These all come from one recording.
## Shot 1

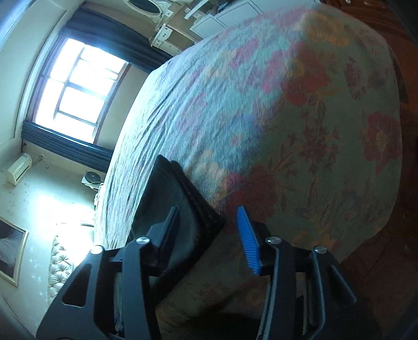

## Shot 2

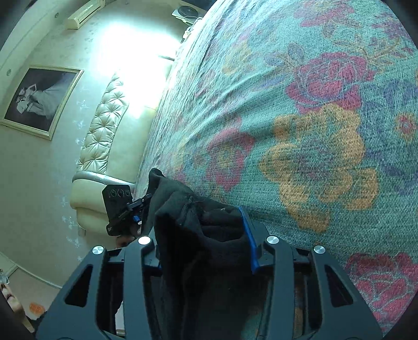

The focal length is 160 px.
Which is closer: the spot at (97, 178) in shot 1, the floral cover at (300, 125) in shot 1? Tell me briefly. The closer one is the floral cover at (300, 125) in shot 1.
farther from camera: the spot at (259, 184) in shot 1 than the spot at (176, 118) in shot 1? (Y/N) N
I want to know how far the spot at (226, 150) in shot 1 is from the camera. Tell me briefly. Maybe 16.4 cm.
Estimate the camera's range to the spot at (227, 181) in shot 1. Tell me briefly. 15.1 cm or so.
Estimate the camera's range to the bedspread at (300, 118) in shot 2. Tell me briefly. The camera is 9.7 cm from the bedspread at (300, 118) in shot 2.
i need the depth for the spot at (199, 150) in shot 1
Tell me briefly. About 20.1 cm.
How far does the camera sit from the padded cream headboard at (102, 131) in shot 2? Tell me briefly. Depth: 109.3 cm.
